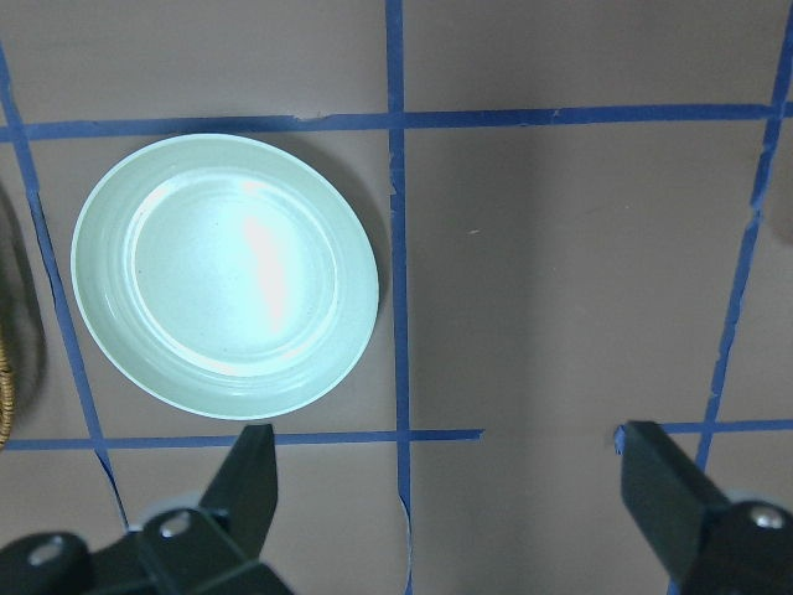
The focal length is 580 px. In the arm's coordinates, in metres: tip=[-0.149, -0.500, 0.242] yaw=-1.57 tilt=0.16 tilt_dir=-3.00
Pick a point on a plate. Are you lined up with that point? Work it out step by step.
Plate: pixel (224, 272)
Where the gripper would land: (422, 223)
Gap right in the picture ≈ -0.134 m
Gap up in the picture ≈ -0.029 m
Picture right, in the arm's axes = (cos(yaw), sin(yaw)) = (cos(-1.57), sin(-1.57)) = (0.001, -1.000)
Picture up, in the arm's axes = (-sin(yaw), cos(yaw)) = (1.000, 0.001)
Move = gap right × picture right + gap up × picture up = -0.134 × (0.001, -1.000) + (-0.029) × (1.000, 0.001) = (-0.029, 0.134) m
New position = tip + move = (-0.149, -0.500) + (-0.029, 0.134) = (-0.178, -0.366) m
Distance to move = √((-0.029)² + 0.134²) = 0.137 m
Lined up (within 0.02 m)? 0.137 ≥ 0.02, so no
